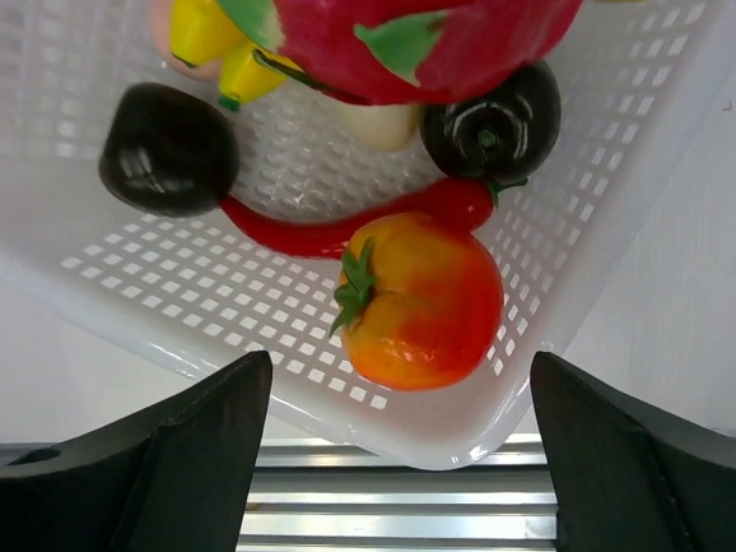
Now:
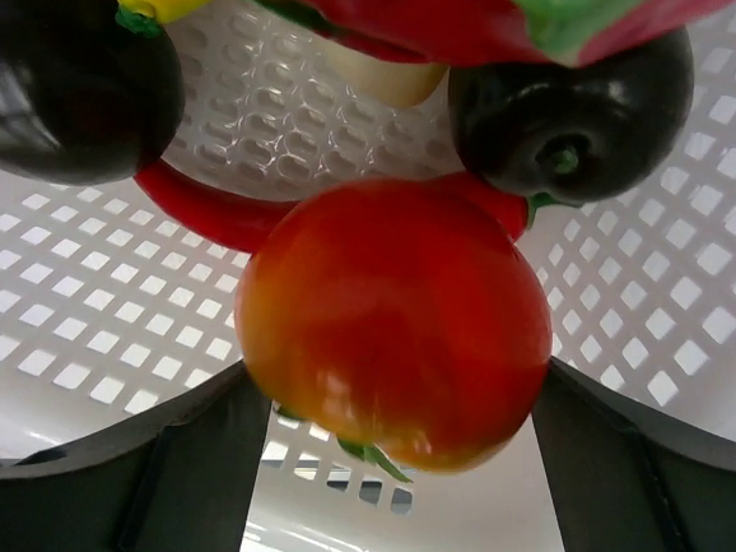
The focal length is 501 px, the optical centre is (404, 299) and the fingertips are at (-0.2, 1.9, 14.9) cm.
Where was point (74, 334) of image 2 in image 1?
[192, 299]
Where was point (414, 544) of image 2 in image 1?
[383, 423]
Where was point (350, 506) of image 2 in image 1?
[343, 400]
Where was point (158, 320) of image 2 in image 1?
[242, 297]
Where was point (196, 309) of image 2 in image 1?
[265, 292]
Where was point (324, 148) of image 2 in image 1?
[336, 187]
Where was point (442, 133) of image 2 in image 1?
[420, 162]
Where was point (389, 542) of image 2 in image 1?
[367, 422]
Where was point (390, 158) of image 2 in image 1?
[380, 193]
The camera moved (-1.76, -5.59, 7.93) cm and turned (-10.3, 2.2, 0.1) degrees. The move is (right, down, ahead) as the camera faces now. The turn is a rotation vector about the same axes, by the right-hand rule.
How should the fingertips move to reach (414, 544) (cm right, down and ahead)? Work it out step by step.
Same point in image 1: (383, 423)
Lens distortion: small
Without the rotation = (383, 423) rotated by (10.3, -2.2, -0.1) degrees = (365, 331)
Disparity in y = 331 - 544 = -213 px
Pixels from centre = 331 - 299 = 32 px
Depth = (focal length × move down - pixels from centre × move ahead) / disparity = (501 × (-5.59) - 32 × 7.93) / (-213) = (-2800.59 - 253.76) / (-213) = -3054.35 / (-213) = 14.3 cm
Right of the camera = (x - centre x) × depth / focal length = (414 - 404) × 14.3 / 501 = 0.3 cm
Down from the camera = (y - centre y) × depth / focal length = (544 - 299) × 14.3 / 501 = 7.0 cm
From the fingertips = (right, down, depth) - fingertips = (0.3, 7.0, 14.3) - (-0.2, 1.9, 14.9) = (0.5, 5.1, -0.6) cm
Between the fingers? no
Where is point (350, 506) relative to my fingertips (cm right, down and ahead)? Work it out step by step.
Same point in image 1: (343, 400)
Lens distortion: small
Without the rotation = (343, 400) rotated by (10.3, -2.2, -0.1) degrees = (325, 309)
Disparity in y = 309 - 506 = -197 px
Pixels from centre = 309 - 299 = 10 px
Depth = (focal length × move down - pixels from centre × move ahead) / disparity = (501 × (-5.59) - 10 × 7.93) / (-197) = (-2800.59 - 79.3) / (-197) = -2879.89 / (-197) = 14.6 cm
Right of the camera = (x - centre x) × depth / focal length = (350 - 404) × 14.6 / 501 = -1.6 cm
Down from the camera = (y - centre y) × depth / focal length = (506 - 299) × 14.6 / 501 = 6.0 cm
From the fingertips = (right, down, depth) - fingertips = (-1.6, 6.0, 14.6) - (-0.2, 1.9, 14.9) = (-1.4, 4.1, -0.3) cm
Between the fingers? no
